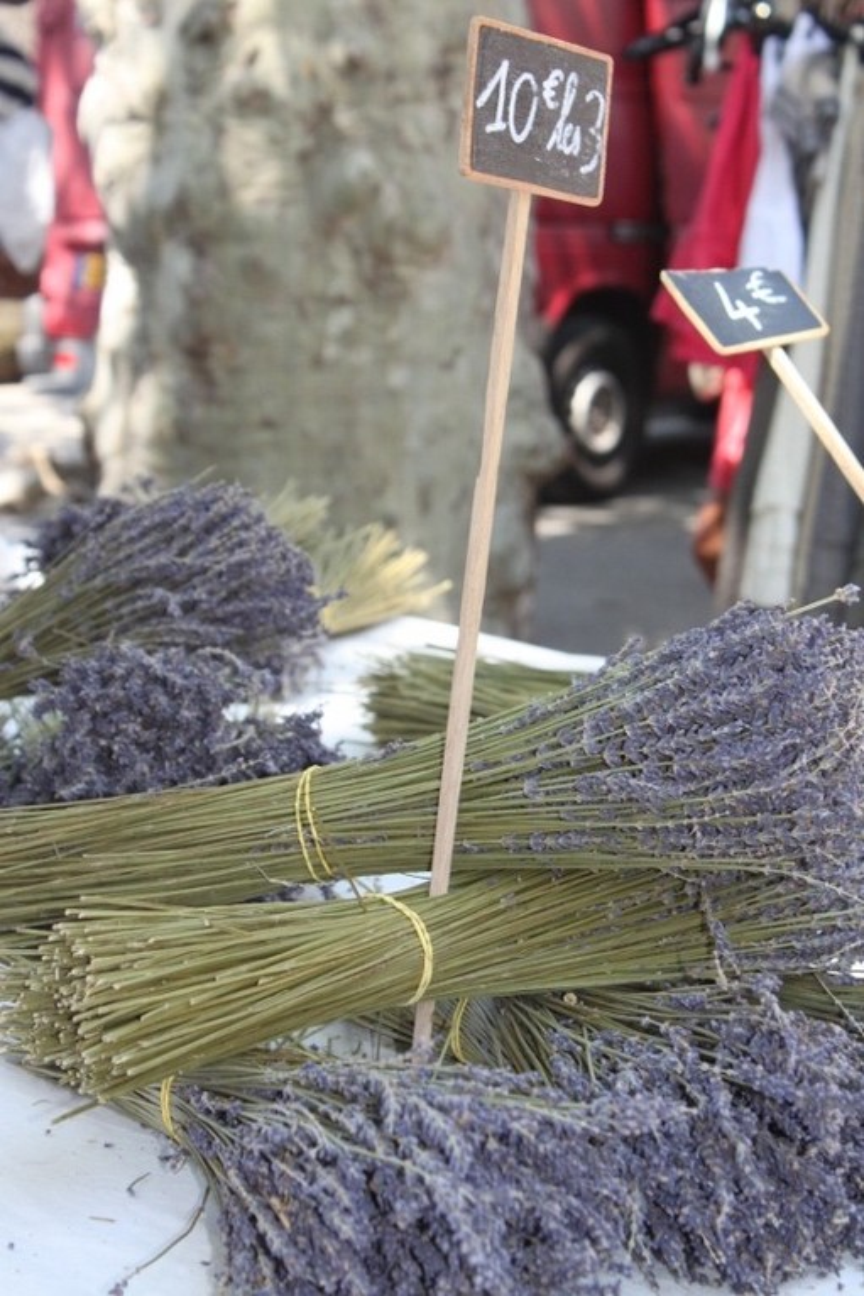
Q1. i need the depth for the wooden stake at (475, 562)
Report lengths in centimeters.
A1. 93 cm

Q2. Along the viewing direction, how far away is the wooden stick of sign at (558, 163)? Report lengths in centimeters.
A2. 93 cm

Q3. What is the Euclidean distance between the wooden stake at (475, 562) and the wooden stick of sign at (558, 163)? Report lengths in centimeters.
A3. 17 cm

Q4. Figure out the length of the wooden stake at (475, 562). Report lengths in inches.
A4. 14 in

